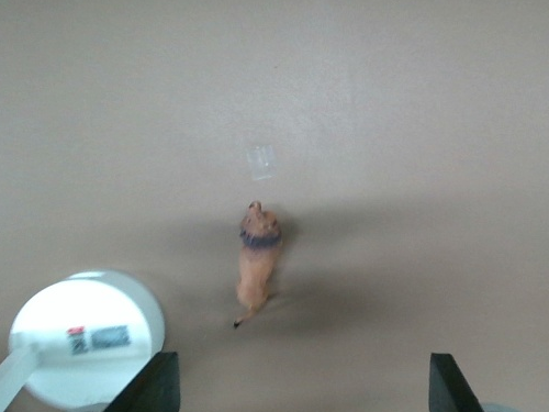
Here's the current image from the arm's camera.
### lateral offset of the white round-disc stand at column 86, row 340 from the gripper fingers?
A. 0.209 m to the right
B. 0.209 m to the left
B.

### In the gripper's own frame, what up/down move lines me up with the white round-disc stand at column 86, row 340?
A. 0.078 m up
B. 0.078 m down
B.

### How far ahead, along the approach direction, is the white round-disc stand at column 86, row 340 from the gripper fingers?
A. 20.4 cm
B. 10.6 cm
A.

